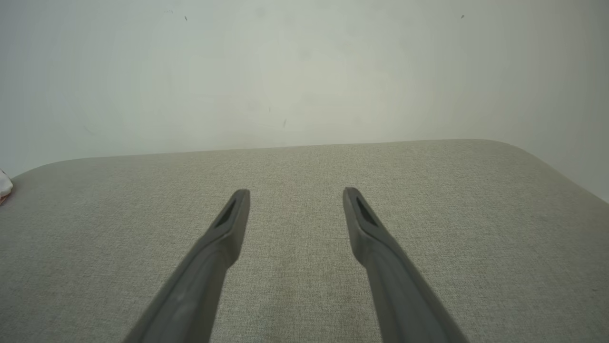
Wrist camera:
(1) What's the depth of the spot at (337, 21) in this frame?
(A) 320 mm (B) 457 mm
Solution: (B) 457 mm
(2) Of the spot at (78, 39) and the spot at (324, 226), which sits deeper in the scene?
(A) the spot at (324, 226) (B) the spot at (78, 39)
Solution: (B) the spot at (78, 39)
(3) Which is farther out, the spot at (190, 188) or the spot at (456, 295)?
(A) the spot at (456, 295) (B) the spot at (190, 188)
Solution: (B) the spot at (190, 188)
